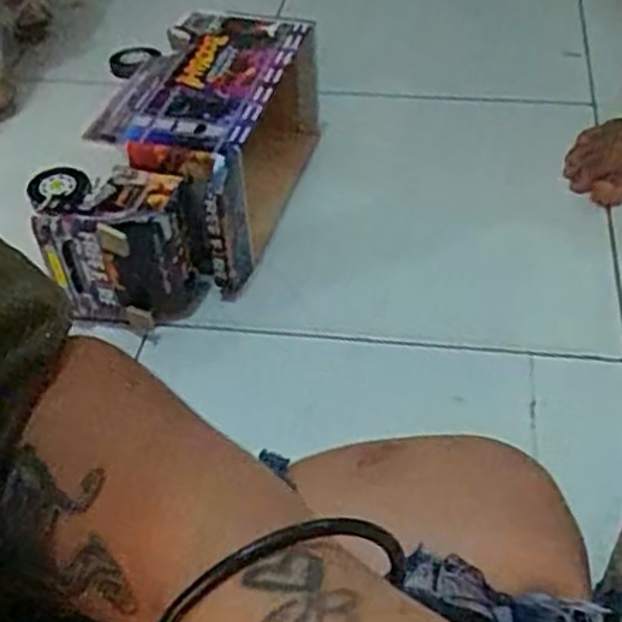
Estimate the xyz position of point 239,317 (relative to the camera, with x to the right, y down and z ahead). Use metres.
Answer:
(-0.063, 0.006, 0.744)

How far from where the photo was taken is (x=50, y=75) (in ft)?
3.363

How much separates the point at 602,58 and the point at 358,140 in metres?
0.315

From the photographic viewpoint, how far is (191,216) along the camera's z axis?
685 millimetres

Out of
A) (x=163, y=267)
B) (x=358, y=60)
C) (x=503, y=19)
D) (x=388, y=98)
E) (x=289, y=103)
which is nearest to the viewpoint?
(x=163, y=267)

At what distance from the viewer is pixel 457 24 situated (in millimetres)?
1145

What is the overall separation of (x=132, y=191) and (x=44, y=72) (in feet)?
1.422

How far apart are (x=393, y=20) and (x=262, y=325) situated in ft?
2.103

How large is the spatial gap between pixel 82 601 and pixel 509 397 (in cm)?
48.0

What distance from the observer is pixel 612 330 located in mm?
747

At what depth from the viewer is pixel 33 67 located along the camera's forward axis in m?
1.025

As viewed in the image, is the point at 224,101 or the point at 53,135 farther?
the point at 53,135

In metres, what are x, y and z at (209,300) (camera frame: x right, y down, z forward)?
(-0.088, -0.009, 0.739)

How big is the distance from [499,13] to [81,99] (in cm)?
55.3

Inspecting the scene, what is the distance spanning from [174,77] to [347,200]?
200 mm

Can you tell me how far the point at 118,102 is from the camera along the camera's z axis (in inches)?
29.43

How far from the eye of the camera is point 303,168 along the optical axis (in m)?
0.844

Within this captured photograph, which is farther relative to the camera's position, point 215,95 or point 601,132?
point 601,132

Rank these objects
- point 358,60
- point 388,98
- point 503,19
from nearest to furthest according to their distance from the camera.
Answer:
1. point 388,98
2. point 503,19
3. point 358,60

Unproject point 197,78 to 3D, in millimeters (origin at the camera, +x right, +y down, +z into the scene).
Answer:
(-102, -208, 769)

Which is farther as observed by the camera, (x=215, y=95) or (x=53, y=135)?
(x=53, y=135)

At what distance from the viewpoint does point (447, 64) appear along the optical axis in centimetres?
112.1

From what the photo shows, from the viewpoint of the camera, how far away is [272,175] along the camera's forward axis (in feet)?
2.740
